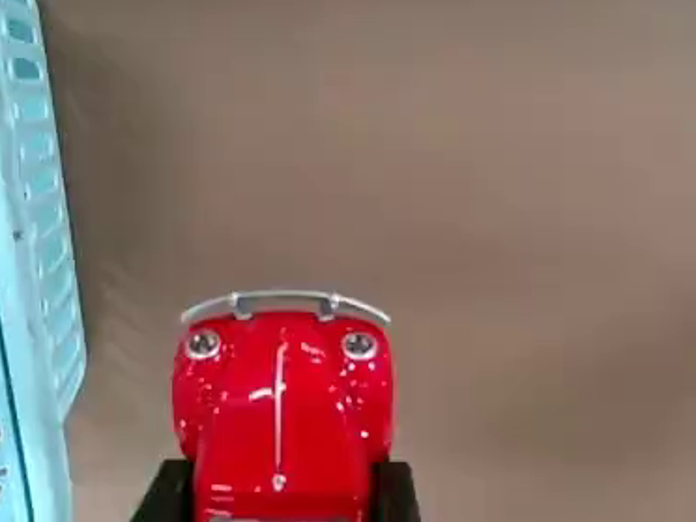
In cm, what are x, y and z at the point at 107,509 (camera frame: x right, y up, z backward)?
(-16.0, -16.6, -47.7)

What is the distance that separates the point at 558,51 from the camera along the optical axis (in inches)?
16.93

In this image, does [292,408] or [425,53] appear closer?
[292,408]

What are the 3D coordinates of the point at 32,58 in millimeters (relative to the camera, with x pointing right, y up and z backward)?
(-166, 106, -376)

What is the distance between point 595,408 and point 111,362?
317mm

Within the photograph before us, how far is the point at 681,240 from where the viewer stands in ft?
1.517

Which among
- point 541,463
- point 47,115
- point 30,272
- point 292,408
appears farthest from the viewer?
point 541,463

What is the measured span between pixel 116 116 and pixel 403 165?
171 millimetres

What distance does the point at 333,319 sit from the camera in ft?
0.496

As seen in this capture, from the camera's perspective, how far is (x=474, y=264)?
0.456 m

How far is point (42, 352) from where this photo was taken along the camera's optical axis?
27.6cm

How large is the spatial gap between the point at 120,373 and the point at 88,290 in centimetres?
5.7

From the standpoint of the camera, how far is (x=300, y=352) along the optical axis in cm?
14.1

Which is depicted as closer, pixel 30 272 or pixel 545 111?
pixel 30 272

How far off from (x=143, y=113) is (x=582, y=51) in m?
0.260

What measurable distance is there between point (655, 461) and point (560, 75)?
0.268 metres

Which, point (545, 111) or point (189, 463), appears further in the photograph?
point (545, 111)

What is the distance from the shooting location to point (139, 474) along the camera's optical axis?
47.2 centimetres

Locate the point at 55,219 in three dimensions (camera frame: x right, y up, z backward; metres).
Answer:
(-0.161, 0.023, -0.394)

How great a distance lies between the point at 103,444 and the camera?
0.465 m

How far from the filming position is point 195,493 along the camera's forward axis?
0.128 metres

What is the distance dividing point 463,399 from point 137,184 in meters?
0.247

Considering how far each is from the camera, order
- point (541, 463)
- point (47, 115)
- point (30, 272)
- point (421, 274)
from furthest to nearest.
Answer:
point (541, 463)
point (421, 274)
point (47, 115)
point (30, 272)
